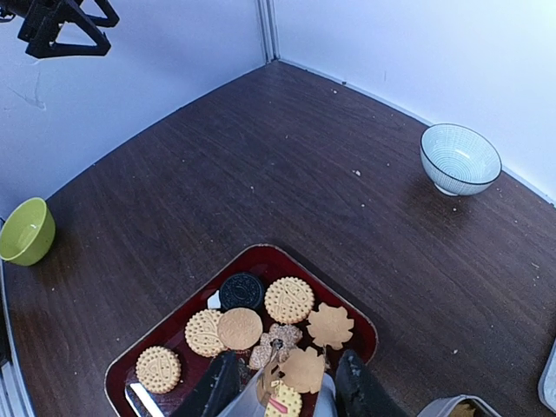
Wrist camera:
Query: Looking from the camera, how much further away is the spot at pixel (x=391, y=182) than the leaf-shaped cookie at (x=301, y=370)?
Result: 5.7 inches
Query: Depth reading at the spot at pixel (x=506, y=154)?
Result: 14.9 inches
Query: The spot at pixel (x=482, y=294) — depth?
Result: 10.4 inches
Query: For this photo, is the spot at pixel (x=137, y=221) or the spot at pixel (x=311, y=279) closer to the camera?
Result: the spot at pixel (x=311, y=279)
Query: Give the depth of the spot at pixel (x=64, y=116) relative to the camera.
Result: 16.7 inches
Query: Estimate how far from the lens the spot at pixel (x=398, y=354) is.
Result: 9.5 inches
